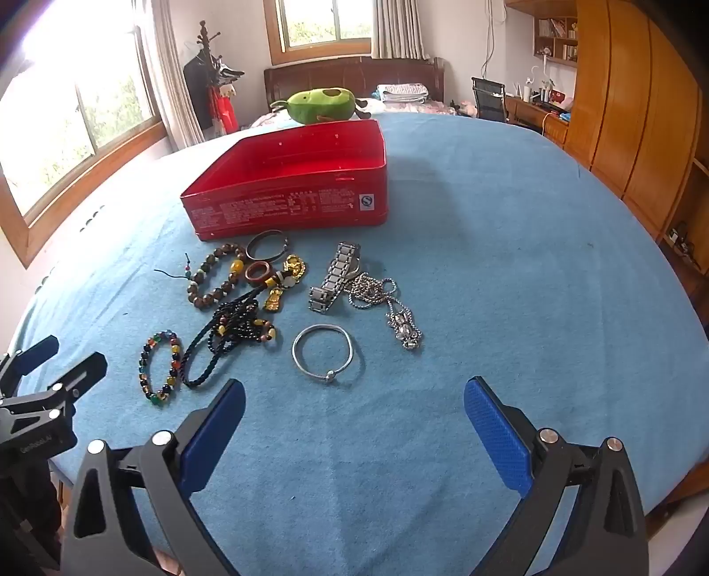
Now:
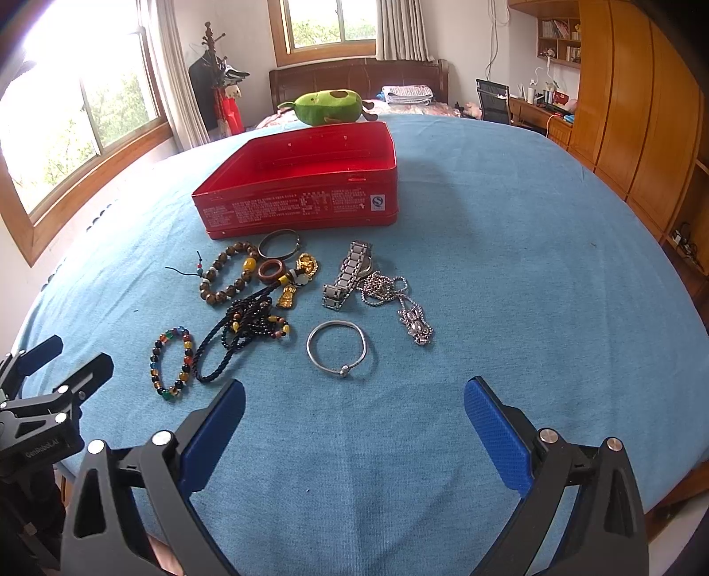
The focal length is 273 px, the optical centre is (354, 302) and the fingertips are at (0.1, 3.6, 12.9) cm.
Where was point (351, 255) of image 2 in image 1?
[338, 256]
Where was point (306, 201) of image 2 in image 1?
[294, 201]
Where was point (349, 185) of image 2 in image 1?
[338, 184]
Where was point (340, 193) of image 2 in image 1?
[328, 193]
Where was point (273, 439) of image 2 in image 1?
[257, 446]
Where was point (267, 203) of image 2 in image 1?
[255, 203]
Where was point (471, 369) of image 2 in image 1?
[460, 375]
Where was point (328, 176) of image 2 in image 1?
[317, 175]
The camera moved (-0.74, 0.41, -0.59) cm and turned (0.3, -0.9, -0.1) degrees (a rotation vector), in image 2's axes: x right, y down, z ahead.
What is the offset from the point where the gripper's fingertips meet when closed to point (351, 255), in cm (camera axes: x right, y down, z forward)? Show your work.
Match in image 1: (338, 256)
Lens distortion: small
Without the rotation = (338, 256) rotated by (-0.3, 0.9, 0.1) degrees = (342, 257)
Disparity in x = 342 − 351 = -9 px, too small to triangulate
Depth by eye ≈ 25.4 cm
Right of the camera = (x − centre x) × depth / focal length = (351 − 354) × 25.4 / 273 = -0.3 cm
Down from the camera = (y − centre y) × depth / focal length = (255 − 302) × 25.4 / 273 = -4.4 cm
From the fingertips = (right, down, depth) − fingertips = (-0.3, -4.4, 25.4) − (0.1, 3.6, 12.9) = (-0.4, -8.0, 12.5) cm
Between the fingers? no
